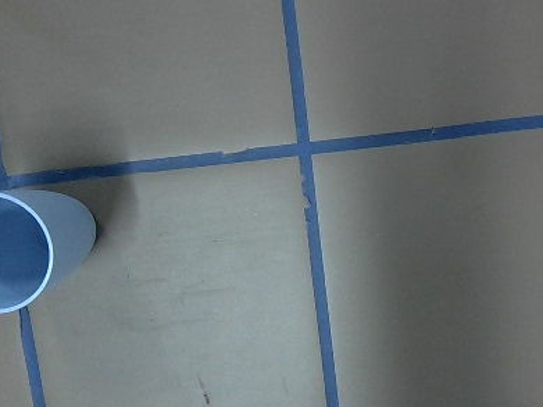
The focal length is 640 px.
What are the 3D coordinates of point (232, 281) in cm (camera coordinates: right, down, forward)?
(-3.1, 6.2, 51.9)

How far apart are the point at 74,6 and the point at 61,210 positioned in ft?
0.517

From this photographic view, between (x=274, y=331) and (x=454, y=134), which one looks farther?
(x=274, y=331)

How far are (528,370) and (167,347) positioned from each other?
29.3 cm

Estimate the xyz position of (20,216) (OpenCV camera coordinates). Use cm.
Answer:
(-19.4, 1.0, 52.4)

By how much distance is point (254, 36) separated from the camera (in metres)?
0.495

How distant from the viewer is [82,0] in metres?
0.506

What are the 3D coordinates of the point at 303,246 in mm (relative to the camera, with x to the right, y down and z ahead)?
(25, 34, 509)

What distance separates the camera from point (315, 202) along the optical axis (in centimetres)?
50.4

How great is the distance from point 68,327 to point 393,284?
0.868ft

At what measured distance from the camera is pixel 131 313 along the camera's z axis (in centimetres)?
53.2

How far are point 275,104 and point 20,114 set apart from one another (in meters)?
0.199

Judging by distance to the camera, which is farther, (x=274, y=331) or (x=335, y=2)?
(x=274, y=331)

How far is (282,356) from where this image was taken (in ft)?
1.710

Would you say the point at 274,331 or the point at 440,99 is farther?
the point at 274,331

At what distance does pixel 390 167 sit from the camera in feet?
1.623

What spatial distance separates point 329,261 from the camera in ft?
1.668

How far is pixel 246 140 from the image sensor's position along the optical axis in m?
0.505

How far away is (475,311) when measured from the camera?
500 mm

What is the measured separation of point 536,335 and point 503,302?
0.039 metres
